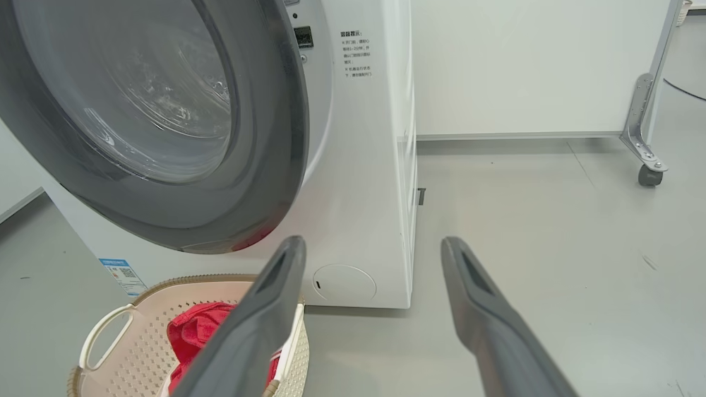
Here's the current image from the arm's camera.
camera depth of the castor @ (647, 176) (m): 0.823
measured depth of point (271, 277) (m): 0.092
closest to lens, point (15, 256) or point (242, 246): point (242, 246)
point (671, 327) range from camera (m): 0.520
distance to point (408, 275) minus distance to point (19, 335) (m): -0.139
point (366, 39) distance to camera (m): 0.367
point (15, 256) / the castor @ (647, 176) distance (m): 1.694
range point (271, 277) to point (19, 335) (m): 0.953
